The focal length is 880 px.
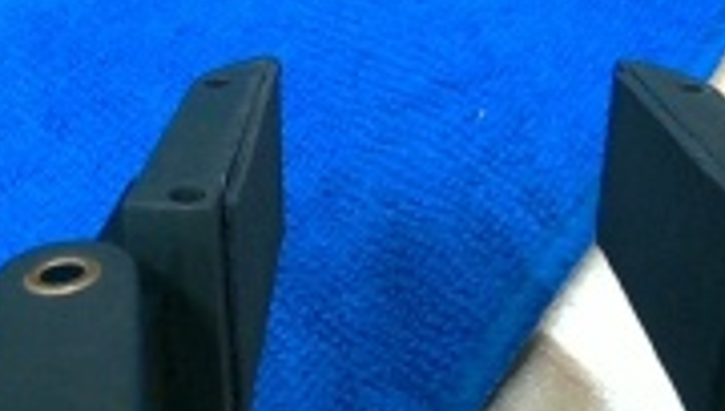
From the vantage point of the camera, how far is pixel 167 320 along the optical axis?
7.7 centimetres

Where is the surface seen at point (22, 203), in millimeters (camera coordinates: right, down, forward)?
(-53, -1, 137)

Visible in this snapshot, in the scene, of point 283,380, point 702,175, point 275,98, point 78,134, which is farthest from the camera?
point 78,134

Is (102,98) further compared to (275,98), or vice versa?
(102,98)

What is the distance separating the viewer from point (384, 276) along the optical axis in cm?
13.0

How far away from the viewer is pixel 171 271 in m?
0.08

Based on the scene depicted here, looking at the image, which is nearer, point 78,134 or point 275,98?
point 275,98

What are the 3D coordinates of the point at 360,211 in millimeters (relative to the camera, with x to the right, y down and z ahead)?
(0, 1, 134)

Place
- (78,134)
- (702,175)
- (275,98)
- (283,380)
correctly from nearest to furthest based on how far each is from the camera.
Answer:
(702,175)
(275,98)
(283,380)
(78,134)

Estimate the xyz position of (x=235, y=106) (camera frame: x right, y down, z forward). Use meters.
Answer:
(-0.013, -0.010, 0.091)

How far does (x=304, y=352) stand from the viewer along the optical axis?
123 mm

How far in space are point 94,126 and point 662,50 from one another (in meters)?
0.10

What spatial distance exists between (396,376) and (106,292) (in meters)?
0.06

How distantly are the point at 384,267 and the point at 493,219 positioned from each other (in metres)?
0.02

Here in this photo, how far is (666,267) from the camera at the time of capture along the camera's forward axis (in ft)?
0.29

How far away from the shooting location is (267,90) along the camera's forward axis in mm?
96

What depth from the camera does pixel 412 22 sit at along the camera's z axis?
0.501 ft

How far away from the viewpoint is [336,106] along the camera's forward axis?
14.4 cm

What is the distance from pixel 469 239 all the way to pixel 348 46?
4.2cm

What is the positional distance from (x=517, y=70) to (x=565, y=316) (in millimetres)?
43

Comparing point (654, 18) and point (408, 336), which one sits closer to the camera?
point (408, 336)

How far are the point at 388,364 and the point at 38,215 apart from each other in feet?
0.19

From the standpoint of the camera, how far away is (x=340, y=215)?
134 millimetres
